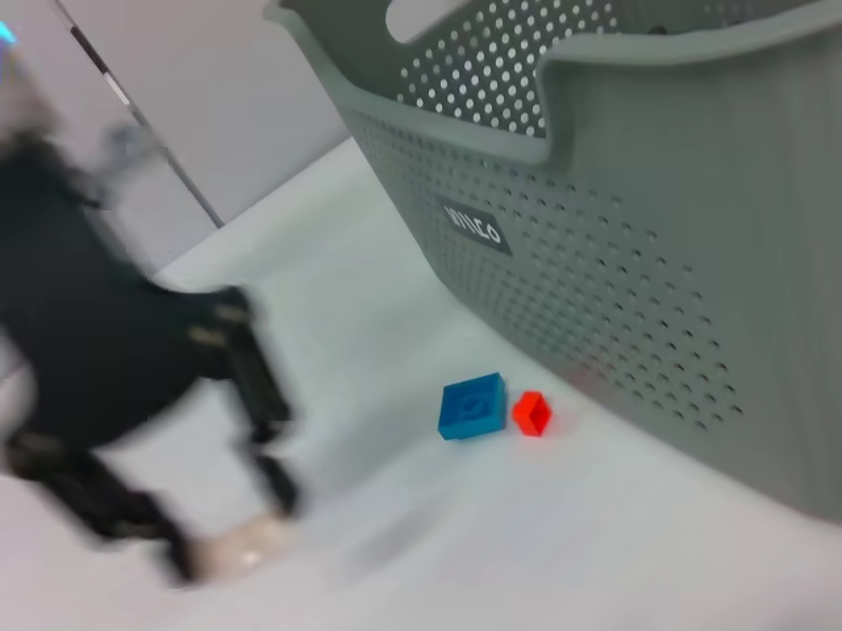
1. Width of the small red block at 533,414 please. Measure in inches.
0.7 inches
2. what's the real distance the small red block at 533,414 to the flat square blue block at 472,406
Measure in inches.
1.4 inches
